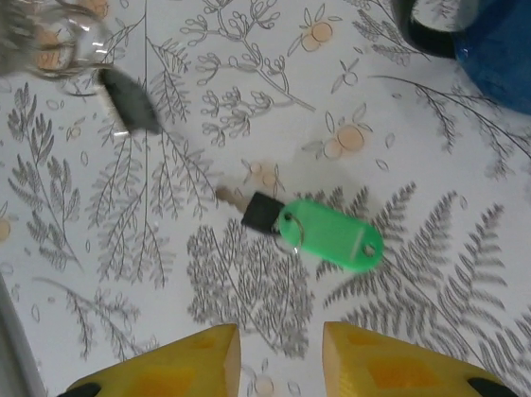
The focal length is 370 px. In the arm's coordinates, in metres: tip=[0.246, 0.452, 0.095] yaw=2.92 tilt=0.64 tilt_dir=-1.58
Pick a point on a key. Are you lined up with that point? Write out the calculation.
Key: at (260, 210)
Spot straight below the gripper: (306, 308)
Gap right in the image ≈ -0.020 m
Gap up in the image ≈ 0.046 m
Image right, in the arm's axes = (cos(yaw), sin(yaw)) = (cos(2.92), sin(2.92)) = (-0.976, 0.220)
Image up, in the arm's axes = (-sin(yaw), cos(yaw)) = (-0.220, -0.976)
Move = gap right · image right + gap up · image up = -0.020 · (-0.976, 0.220) + 0.046 · (-0.220, -0.976) = (0.009, -0.049) m
Goal = tip + move = (0.246, 0.452) + (0.009, -0.049) = (0.255, 0.403) m
Distance to move = √(0.009² + (-0.049)²) = 0.050 m
Lined up (within 0.02 m)? 0.050 ≥ 0.02, so no
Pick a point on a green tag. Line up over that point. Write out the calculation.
Green tag: at (313, 228)
Spot straight below the gripper: (306, 308)
Gap right in the image ≈ 0.005 m
Gap up in the image ≈ 0.036 m
Image right, in the arm's axes = (cos(yaw), sin(yaw)) = (cos(2.92), sin(2.92)) = (-0.976, 0.220)
Image up, in the arm's axes = (-sin(yaw), cos(yaw)) = (-0.220, -0.976)
Move = gap right · image right + gap up · image up = 0.005 · (-0.976, 0.220) + 0.036 · (-0.220, -0.976) = (-0.013, -0.034) m
Goal = tip + move = (0.246, 0.452) + (-0.013, -0.034) = (0.233, 0.418) m
Distance to move = √((-0.013)² + (-0.034)²) = 0.036 m
Lined up before the move (within 0.02 m)? 0.036 ≥ 0.02, so no
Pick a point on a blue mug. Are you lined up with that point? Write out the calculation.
Blue mug: at (515, 46)
Spot straight below the gripper: (306, 308)
Gap right in the image ≈ 0.080 m
Gap up in the image ≈ 0.093 m
Image right, in the arm's axes = (cos(yaw), sin(yaw)) = (cos(2.92), sin(2.92)) = (-0.976, 0.220)
Image up, in the arm's axes = (-sin(yaw), cos(yaw)) = (-0.220, -0.976)
Move = gap right · image right + gap up · image up = 0.080 · (-0.976, 0.220) + 0.093 · (-0.220, -0.976) = (-0.099, -0.073) m
Goal = tip + move = (0.246, 0.452) + (-0.099, -0.073) = (0.147, 0.379) m
Distance to move = √((-0.099)² + (-0.073)²) = 0.123 m
Lined up (within 0.02 m)? 0.123 ≥ 0.02, so no
